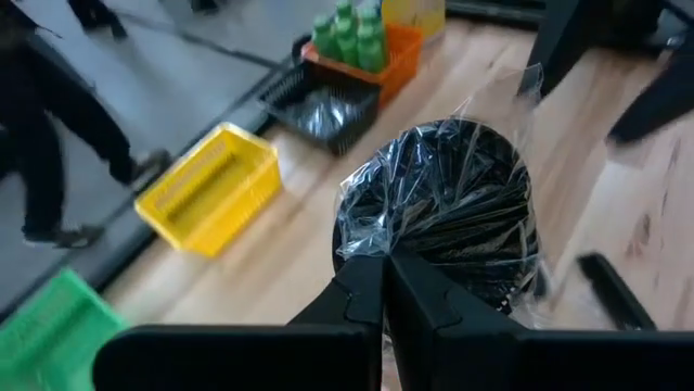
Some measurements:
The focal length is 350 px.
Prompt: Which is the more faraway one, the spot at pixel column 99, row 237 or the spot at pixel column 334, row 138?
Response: spot at pixel column 99, row 237

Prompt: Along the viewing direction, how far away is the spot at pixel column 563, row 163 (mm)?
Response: 386

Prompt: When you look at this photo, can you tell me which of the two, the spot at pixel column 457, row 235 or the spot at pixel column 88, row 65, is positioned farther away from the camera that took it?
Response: spot at pixel column 88, row 65

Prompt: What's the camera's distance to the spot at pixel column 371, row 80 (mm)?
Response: 453

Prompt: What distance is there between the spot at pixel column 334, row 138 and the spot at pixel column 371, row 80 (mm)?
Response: 94

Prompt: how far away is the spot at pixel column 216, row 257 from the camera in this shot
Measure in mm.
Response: 414

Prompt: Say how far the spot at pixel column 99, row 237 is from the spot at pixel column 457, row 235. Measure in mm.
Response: 2004

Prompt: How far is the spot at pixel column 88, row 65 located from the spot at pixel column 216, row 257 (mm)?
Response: 3337

